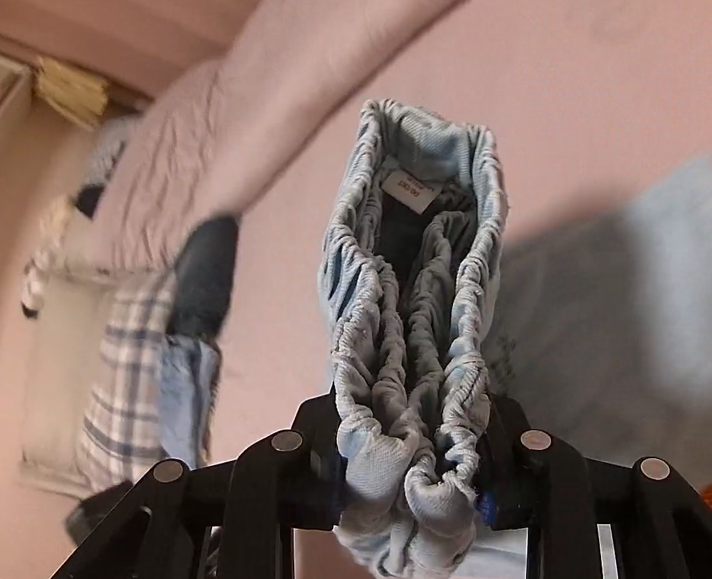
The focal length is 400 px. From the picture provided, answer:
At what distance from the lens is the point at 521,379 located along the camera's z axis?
0.186m

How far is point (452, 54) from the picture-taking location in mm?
328

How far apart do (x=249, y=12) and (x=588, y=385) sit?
4.810 ft

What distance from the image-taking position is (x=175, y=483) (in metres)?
0.069

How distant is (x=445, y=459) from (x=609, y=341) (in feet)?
0.396

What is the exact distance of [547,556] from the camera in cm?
4.7

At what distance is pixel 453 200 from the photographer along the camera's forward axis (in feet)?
0.390

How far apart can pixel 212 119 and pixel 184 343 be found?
2.333ft

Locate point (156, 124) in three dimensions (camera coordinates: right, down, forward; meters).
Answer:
(-0.674, -0.518, 1.138)

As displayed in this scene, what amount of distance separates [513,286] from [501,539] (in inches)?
5.11

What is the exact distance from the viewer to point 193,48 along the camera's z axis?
1.260 metres

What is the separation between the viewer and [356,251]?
0.326 ft

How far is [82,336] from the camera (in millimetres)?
1192

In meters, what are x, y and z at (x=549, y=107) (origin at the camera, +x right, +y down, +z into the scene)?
(0.119, -0.114, 0.214)

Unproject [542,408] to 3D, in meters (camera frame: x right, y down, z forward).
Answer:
(0.087, 0.059, 0.174)

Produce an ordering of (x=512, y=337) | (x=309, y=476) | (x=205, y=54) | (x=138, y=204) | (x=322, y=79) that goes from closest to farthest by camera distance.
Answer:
(x=309, y=476) < (x=512, y=337) < (x=322, y=79) < (x=138, y=204) < (x=205, y=54)

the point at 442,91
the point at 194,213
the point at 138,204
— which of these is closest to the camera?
the point at 442,91

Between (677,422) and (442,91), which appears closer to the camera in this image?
(677,422)

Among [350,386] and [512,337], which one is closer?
[350,386]

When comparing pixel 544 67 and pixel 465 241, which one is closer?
pixel 465 241

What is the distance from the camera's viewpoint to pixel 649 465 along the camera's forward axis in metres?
0.061

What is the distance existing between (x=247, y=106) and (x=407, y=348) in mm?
741

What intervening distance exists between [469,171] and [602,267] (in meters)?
0.102
